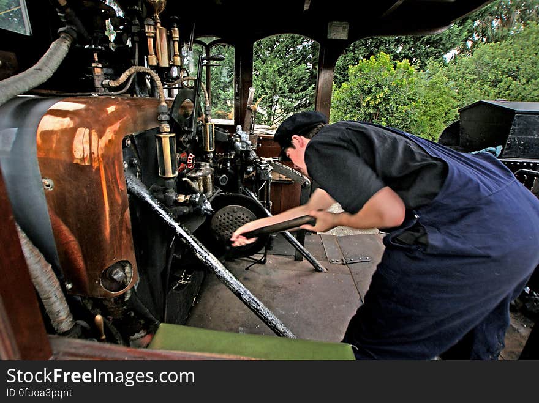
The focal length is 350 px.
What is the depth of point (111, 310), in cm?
92.2
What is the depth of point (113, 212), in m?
0.83
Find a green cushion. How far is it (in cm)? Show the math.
Position in the image: (245, 343)
Edges: (154, 336), (352, 353)
Apparent size = sqrt((352 - 154)^2 + (353 - 336)^2) = 199 px
Physical size: about 41.0 cm
Distance from the camera = focal length * physical size / apparent size = 350 * 41.0 / 199 = 72.1 cm
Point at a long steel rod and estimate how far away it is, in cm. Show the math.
Position in the image: (209, 259)
Edges: (125, 176), (294, 337)
Apparent size = sqrt((294 - 125)^2 + (337 - 176)^2) = 233 px
Physical size: about 70.4 cm
Distance from the camera = focal length * physical size / apparent size = 350 * 70.4 / 233 = 105.8 cm
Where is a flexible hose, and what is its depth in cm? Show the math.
Position in the image: (47, 286)
Edges: (18, 225), (67, 331)
Apparent size = sqrt((67 - 18)^2 + (331 - 225)^2) = 117 px
Physical size: about 24.4 cm
Distance from the camera = focal length * physical size / apparent size = 350 * 24.4 / 117 = 73.0 cm
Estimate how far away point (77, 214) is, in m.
0.80
